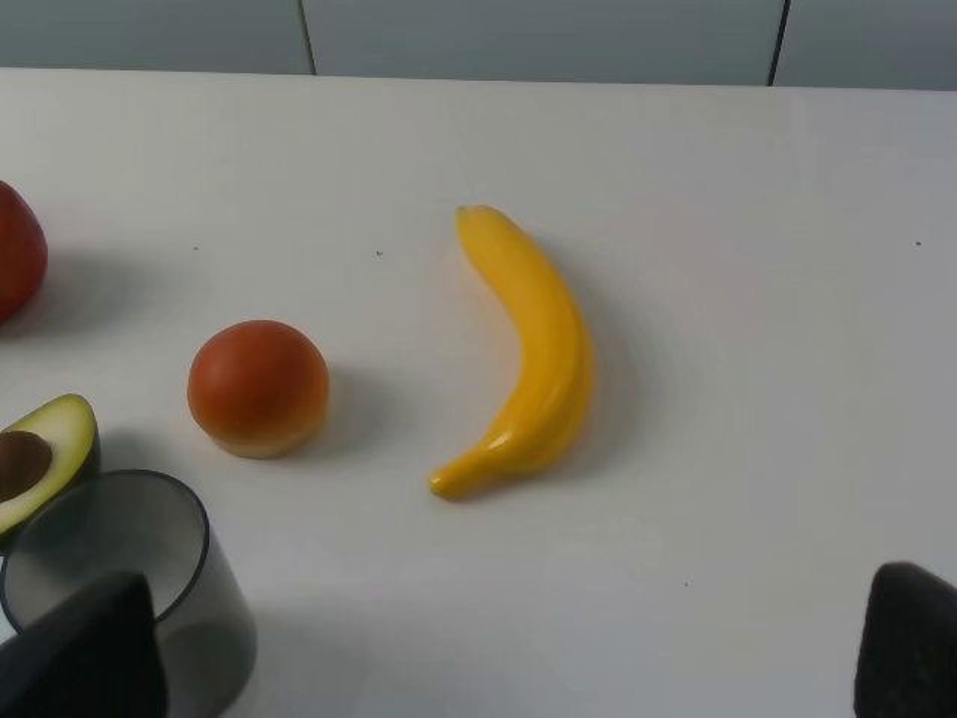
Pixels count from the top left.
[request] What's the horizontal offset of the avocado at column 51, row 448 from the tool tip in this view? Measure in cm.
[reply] 19.8 to the left
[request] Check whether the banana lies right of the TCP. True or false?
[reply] true
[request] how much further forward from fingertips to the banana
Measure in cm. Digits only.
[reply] 28.2
